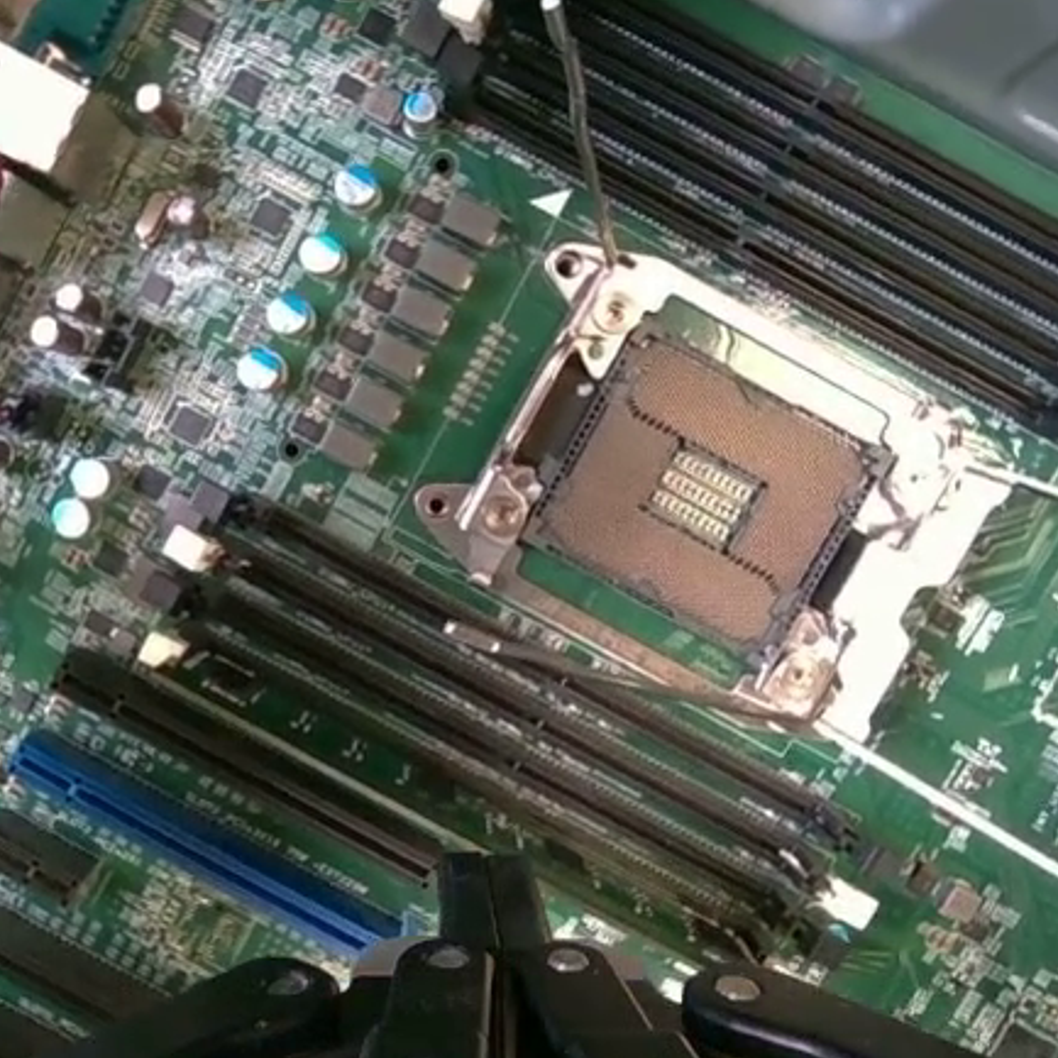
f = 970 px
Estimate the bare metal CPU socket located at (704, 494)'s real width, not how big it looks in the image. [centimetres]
Approx. 5.9 cm.

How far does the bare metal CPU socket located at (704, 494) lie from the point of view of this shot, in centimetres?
Approx. 20.0 cm.

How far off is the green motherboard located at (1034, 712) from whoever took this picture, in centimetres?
Approx. 20.1 cm.

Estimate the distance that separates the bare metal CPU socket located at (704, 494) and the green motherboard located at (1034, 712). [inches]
Approx. 3.3 in.

